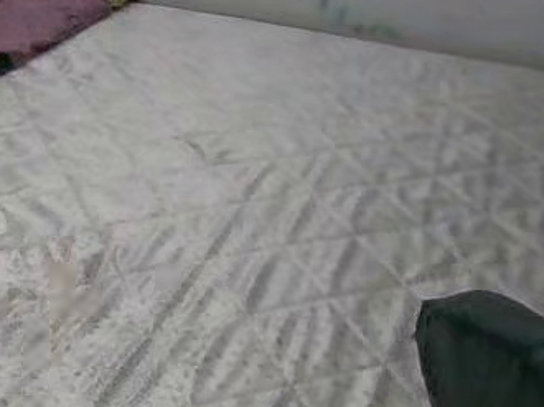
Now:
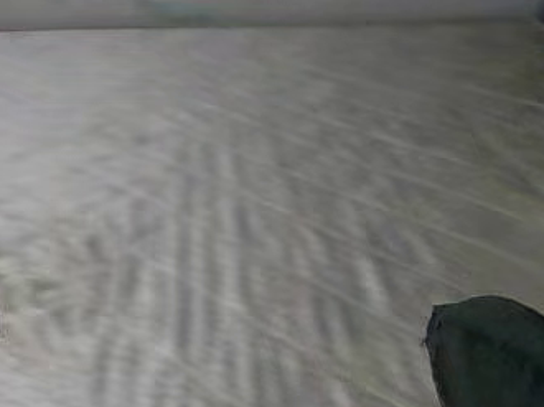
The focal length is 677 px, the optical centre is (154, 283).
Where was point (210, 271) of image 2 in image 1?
[186, 330]
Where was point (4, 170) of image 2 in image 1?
[70, 157]
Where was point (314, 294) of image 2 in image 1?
[279, 396]
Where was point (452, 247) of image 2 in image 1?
hidden
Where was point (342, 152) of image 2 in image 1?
[437, 231]
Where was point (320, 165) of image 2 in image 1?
[399, 240]
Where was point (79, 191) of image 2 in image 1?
[122, 200]
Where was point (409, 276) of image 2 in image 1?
out of view
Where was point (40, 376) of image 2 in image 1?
out of view
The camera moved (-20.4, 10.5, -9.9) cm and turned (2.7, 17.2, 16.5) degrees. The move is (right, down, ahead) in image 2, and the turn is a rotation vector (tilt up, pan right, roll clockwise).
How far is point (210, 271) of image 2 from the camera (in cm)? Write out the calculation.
In image 1: (186, 330)
Lens distortion: small
Without the rotation = (186, 330) rotated by (-2.7, -17.2, -16.5) degrees = (-1, 382)
Disparity in x = -1 - 210 = -211 px
Pixels from centre = -1 - 154 = -155 px
Depth = (focal length * move right - pixels from centre * move ahead) / disparity = (677 * (-20.4) - (-155) * (-9.9)) / (-211) = (-13810.8 - 1534.5) / (-211) = -15345.3 / (-211) = 72.7 cm
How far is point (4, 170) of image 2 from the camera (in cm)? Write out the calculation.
In image 1: (70, 157)
Lens distortion: small
Without the rotation = (70, 157) rotated by (-2.7, -17.2, -16.5) degrees = (-179, 242)
Disparity in x = -179 - 4 = -183 px
Pixels from centre = -179 - 154 = -333 px
Depth = (focal length * move right - pixels from centre * move ahead) / disparity = (677 * (-20.4) - (-333) * (-9.9)) / (-183) = (-13810.8 - 3296.7) / (-183) = -17107.5 / (-183) = 93.5 cm
